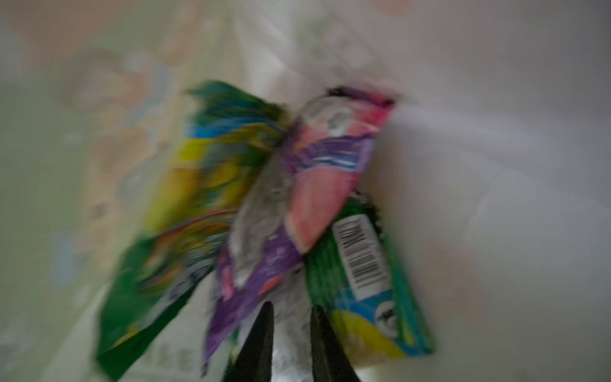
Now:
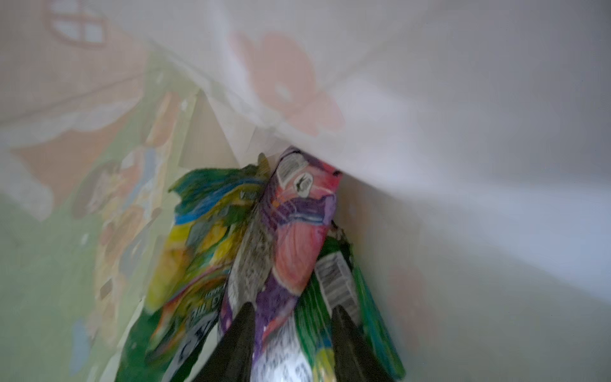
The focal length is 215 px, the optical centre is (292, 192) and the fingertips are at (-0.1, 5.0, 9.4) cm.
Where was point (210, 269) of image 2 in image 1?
[214, 211]
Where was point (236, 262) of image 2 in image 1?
[243, 209]
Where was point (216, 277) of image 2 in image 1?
[218, 222]
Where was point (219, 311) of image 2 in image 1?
[217, 259]
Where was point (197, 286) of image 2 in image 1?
[198, 226]
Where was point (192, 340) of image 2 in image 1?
[185, 281]
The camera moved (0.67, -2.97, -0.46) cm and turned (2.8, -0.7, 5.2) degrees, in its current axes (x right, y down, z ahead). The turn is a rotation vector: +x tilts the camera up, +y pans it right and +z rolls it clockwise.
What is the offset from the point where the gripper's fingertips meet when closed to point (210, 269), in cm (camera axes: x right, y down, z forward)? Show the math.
In image 1: (214, 211)
Lens distortion: small, but non-square pixels can throw off triangulation
Estimated depth ≈ 13.6 cm
Right of the camera ≈ -5.2 cm
Down from the camera ≈ 4.6 cm
Offset = (right, down, depth) - fingertips = (-5.2, 4.6, 13.6) - (-0.1, 5.0, 9.4) = (-5.1, -0.4, 4.2) cm
Is that point where the fingertips would close? no
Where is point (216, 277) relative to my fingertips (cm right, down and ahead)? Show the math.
In image 1: (218, 222)
Lens distortion: small, but non-square pixels can throw off triangulation
Estimated depth ≈ 14.1 cm
Right of the camera ≈ -5.0 cm
Down from the camera ≈ 5.2 cm
Offset = (right, down, depth) - fingertips = (-5.0, 5.2, 14.1) - (-0.1, 5.0, 9.4) = (-4.9, 0.2, 4.7) cm
Is that point where the fingertips would close? no
